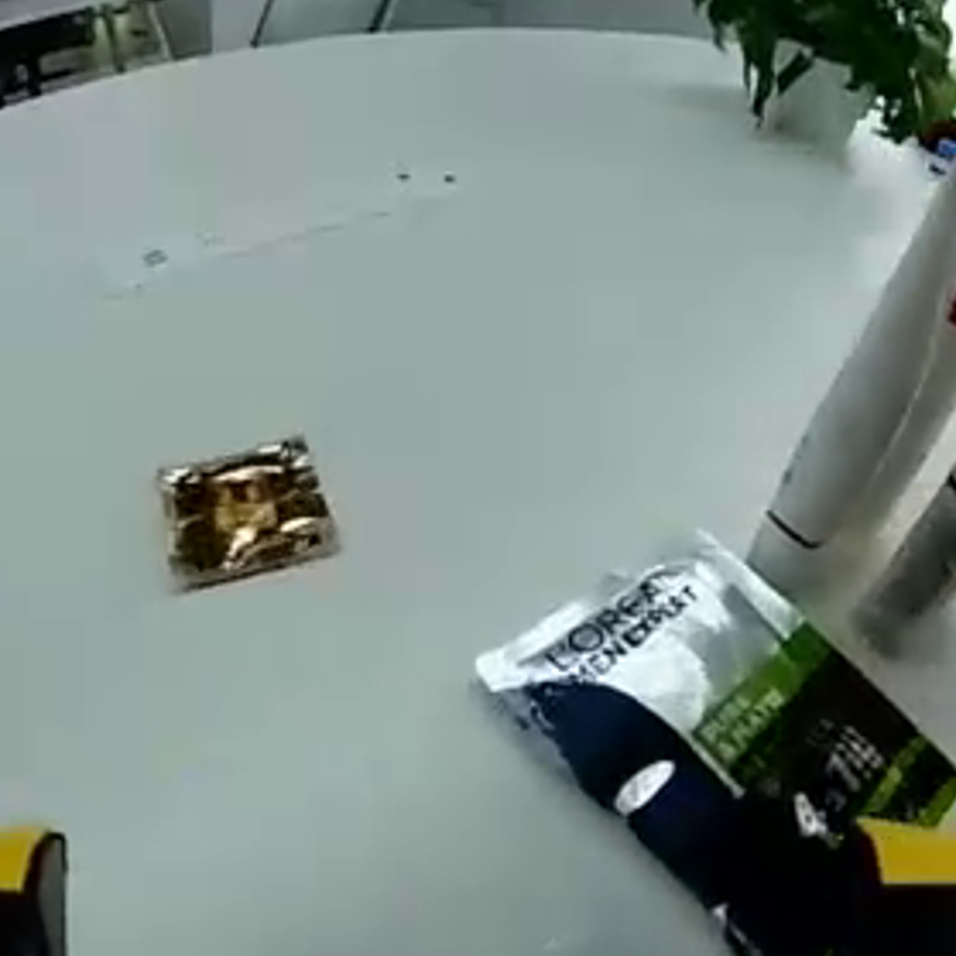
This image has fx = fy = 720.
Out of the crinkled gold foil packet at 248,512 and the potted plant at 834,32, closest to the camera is the crinkled gold foil packet.
